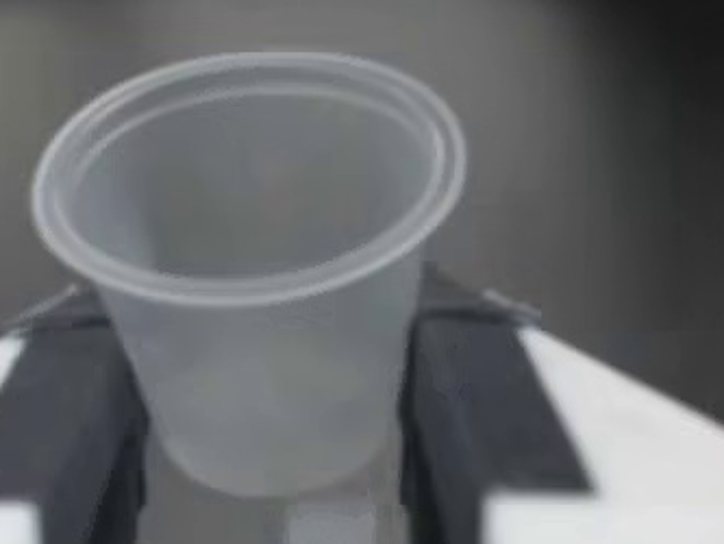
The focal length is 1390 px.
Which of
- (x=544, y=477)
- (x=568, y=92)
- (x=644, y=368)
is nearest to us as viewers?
(x=544, y=477)

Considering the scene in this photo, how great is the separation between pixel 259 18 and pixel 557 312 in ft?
0.69

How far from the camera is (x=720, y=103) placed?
1.338 ft

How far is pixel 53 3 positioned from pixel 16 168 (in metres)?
0.13

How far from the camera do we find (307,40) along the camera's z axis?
0.48 meters

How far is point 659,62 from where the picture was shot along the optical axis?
0.43m

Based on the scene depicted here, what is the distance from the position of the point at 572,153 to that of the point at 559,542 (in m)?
0.33

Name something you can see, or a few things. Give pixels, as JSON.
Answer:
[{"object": "cup", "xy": [253, 266]}]

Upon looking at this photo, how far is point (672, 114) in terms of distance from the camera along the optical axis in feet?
1.33

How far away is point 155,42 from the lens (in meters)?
0.50

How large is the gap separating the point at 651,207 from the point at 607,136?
0.04 meters

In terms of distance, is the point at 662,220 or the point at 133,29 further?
the point at 133,29

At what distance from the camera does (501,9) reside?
1.572 ft

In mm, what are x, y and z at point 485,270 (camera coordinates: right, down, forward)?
(31, 0, 353)

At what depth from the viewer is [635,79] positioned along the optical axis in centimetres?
42.6

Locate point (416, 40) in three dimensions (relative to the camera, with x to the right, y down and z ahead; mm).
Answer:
(18, -77, 467)

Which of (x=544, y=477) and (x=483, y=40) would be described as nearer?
(x=544, y=477)

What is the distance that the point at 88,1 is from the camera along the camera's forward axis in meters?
0.54
